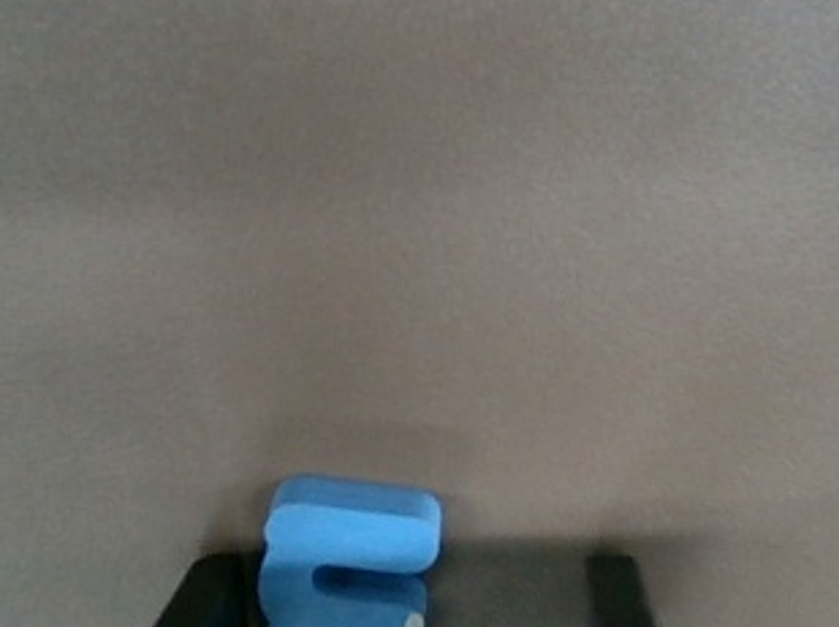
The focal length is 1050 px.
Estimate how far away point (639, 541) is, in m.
0.152
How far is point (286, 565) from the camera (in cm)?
14.2
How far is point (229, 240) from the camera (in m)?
0.137
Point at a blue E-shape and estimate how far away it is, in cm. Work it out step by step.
Pixel: (348, 541)
Edge pixels: (258, 589), (425, 612)
Span in the image = √((425 - 258)² + (612 - 589)²) = 169 px
Physical span ≈ 2.3 cm
Depth = focal length · physical span / span in the image = 1050 · 2.3 / 169 = 14.3 cm
